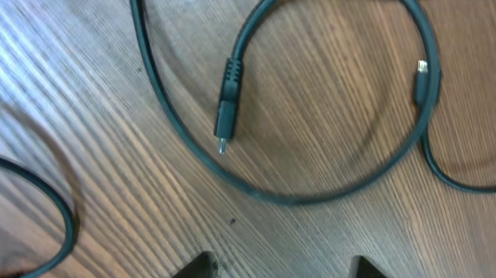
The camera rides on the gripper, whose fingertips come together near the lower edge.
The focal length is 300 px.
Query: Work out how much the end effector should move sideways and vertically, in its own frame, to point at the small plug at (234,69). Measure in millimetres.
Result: 29mm to the left, 44mm up.
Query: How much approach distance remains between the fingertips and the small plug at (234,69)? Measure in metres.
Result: 0.103m.
